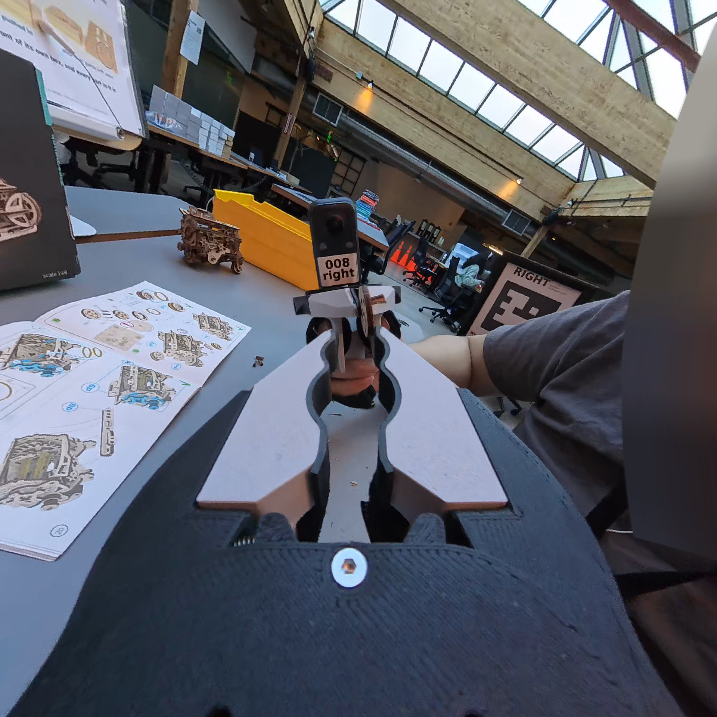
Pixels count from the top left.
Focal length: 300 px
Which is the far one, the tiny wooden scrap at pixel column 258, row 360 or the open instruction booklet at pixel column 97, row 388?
Probably the tiny wooden scrap.
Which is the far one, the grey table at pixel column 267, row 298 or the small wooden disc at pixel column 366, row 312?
Probably the grey table.
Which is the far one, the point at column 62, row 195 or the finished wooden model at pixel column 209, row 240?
Probably the finished wooden model at pixel column 209, row 240.
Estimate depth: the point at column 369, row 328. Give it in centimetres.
That's 15.5 centimetres.
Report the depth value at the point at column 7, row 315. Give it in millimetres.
About 245 millimetres from the camera.
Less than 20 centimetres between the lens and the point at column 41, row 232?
no
